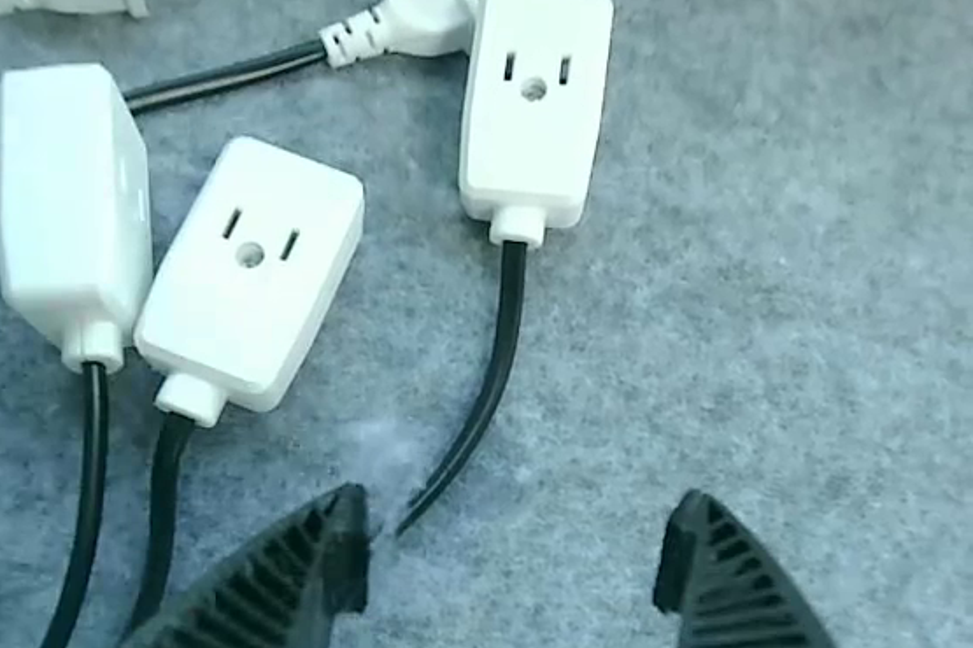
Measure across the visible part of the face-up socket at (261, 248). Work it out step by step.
Real size ≈ 5.6 cm
Edges: (186, 414), (303, 157)
Size in the image = √((303 − 186)² + (414 − 157)²) = 282 px
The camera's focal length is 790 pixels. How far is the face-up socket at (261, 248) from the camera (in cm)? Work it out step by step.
Depth = focal length × real size ÷ size in the image = 790 × 5.6 ÷ 282 = 15.7 cm
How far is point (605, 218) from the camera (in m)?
0.187
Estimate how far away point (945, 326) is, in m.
0.191
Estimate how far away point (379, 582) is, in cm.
15.1
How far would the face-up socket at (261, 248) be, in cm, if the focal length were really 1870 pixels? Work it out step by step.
Depth = focal length × real size ÷ size in the image = 1870 × 5.6 ÷ 282 = 37.1 cm
